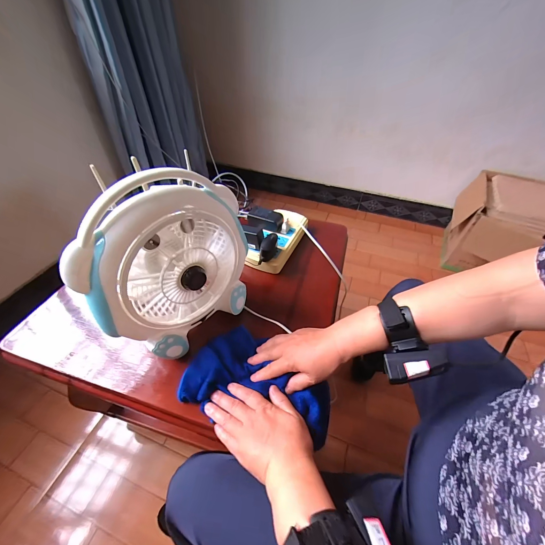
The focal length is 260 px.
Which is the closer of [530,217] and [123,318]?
[123,318]

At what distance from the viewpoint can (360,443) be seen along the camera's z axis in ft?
2.597

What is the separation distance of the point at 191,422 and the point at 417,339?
1.138ft

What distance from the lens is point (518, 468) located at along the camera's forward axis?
0.611 ft

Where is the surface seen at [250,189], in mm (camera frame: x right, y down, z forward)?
(-154, -578, 1790)

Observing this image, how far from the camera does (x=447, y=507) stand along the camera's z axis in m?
0.253

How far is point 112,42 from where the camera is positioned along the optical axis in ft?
3.006

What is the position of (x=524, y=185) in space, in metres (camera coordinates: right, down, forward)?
(1.116, -0.384, 1.141)

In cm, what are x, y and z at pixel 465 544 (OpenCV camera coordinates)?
(17.0, 23.9, 22.6)

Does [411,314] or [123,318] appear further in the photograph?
[123,318]

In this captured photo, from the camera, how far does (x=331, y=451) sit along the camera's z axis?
0.769 metres

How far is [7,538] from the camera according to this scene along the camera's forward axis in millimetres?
635

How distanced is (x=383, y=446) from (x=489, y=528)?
684mm

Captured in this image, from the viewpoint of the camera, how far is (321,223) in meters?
0.717

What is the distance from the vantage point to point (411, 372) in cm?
30.1

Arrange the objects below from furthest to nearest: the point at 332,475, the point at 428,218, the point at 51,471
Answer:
1. the point at 428,218
2. the point at 51,471
3. the point at 332,475

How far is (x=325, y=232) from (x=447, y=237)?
110.8cm

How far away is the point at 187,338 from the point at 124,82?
110.0 cm

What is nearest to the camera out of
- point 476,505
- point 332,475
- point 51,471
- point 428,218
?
point 476,505

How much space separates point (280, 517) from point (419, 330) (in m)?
0.246

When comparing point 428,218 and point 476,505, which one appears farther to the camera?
point 428,218

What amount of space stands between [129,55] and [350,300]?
1.311 m

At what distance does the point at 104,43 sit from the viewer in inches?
35.65
